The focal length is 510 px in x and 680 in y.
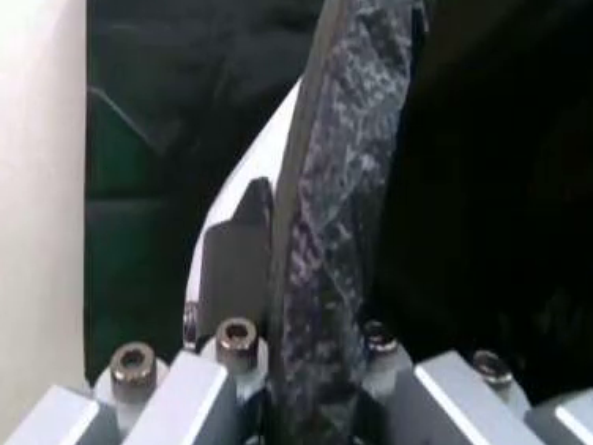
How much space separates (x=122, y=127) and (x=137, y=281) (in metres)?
0.09

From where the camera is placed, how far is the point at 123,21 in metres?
0.33

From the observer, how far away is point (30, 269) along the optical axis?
1.240 feet

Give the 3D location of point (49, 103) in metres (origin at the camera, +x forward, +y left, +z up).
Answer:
(0.345, 0.175, 0.063)

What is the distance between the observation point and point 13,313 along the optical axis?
1.266 ft

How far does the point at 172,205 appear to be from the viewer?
0.37 meters

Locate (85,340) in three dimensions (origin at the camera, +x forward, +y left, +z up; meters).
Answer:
(0.377, 0.161, -0.068)

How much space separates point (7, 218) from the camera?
360 millimetres

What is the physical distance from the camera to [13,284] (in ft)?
1.24

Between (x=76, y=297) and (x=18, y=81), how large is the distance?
13.6cm

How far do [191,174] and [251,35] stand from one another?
86 mm

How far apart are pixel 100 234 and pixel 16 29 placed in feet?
0.39

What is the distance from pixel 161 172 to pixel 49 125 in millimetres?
85

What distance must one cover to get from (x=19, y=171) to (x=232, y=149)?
0.16 metres

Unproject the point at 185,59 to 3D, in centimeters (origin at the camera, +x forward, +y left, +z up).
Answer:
(35.0, 7.8, 8.5)

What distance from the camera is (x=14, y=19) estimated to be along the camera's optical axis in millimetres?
321

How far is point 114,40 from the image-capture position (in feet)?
1.09

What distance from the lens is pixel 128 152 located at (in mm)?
353
